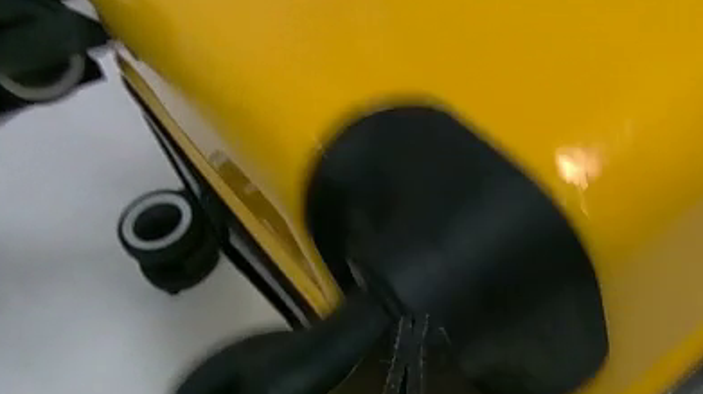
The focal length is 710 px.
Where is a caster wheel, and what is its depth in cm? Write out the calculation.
Location: (162, 229)
Endpoints: (140, 197), (196, 280)
Apparent span = √((196 - 140)² + (280 - 197)²) = 100 px
Physical span ≈ 6.9 cm
Depth = focal length · physical span / apparent span = 710 · 6.9 / 100 = 49.0 cm
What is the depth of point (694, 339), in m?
0.229
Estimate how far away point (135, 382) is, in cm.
44.3
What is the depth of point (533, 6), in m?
0.212
